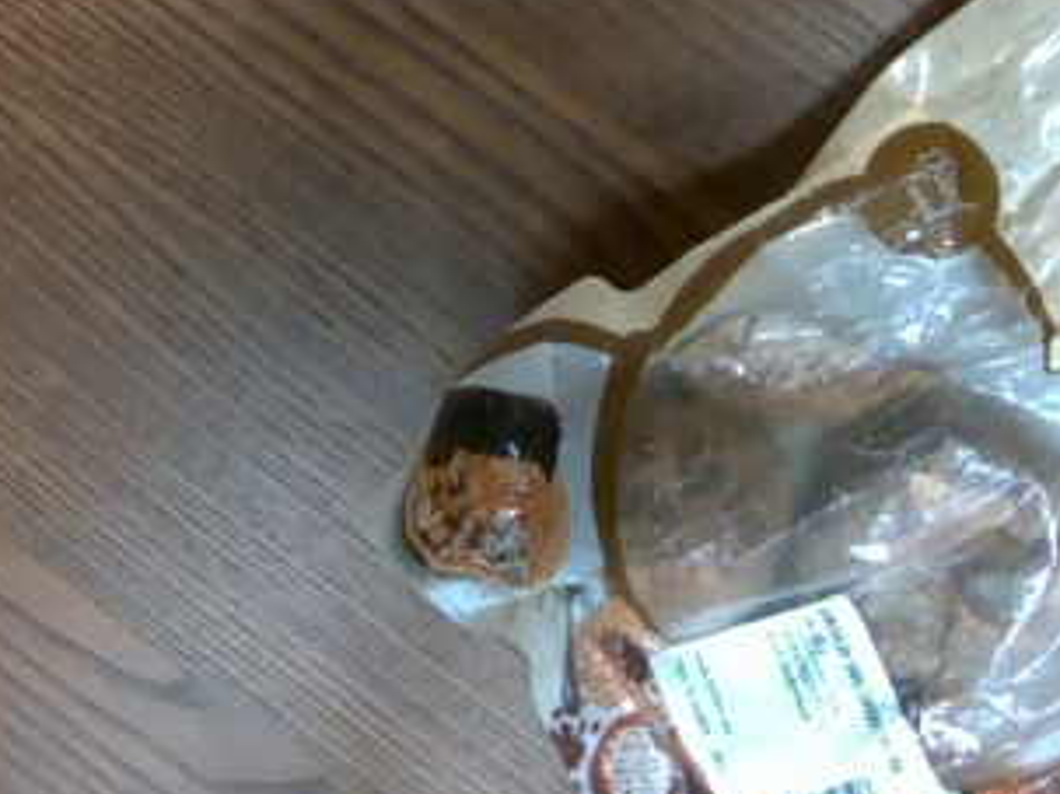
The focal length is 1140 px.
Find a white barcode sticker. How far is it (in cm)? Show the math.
Position in the image: (802, 746)
Endpoints: (707, 780), (889, 690)
Size in the image = √((889 − 707)² + (780 − 690)²) = 203 px
Physical size ≈ 3.8 cm
Depth = focal length × physical size ÷ size in the image = 1140 × 3.8 ÷ 203 = 21.3 cm
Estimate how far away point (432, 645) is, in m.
0.253
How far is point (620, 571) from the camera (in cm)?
20.5
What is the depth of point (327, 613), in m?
0.256
